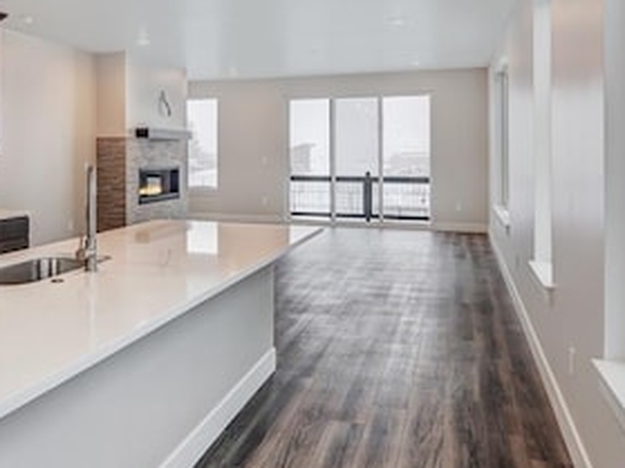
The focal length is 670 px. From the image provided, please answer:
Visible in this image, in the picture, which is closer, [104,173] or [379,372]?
[379,372]

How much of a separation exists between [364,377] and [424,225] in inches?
293

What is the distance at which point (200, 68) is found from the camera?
10.0 m

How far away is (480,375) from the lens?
4340mm

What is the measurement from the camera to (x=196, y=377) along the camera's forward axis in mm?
2974

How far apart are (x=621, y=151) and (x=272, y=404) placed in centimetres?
213

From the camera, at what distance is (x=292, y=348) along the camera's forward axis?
469 cm

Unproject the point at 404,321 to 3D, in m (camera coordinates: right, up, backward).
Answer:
(0.66, -0.65, -5.53)

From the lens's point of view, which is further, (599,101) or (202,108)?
(202,108)

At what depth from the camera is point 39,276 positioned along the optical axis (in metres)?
2.82

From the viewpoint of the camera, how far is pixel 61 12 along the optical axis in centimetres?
578

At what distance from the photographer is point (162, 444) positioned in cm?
265

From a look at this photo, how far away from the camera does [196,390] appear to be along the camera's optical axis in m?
2.98

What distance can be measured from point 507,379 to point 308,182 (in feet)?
25.9

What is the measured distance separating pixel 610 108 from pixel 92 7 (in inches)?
184

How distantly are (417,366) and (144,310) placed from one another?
8.96ft

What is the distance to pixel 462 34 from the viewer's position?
765 cm

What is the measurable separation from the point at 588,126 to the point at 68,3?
4471 mm

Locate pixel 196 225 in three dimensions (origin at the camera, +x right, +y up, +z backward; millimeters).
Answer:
(-745, 59, -4195)

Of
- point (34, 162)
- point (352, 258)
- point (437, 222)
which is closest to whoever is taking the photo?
point (34, 162)

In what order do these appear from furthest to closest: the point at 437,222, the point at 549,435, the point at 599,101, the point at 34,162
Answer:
the point at 437,222
the point at 34,162
the point at 549,435
the point at 599,101

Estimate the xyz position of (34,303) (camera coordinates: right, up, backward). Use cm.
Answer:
(-87, -22, -203)
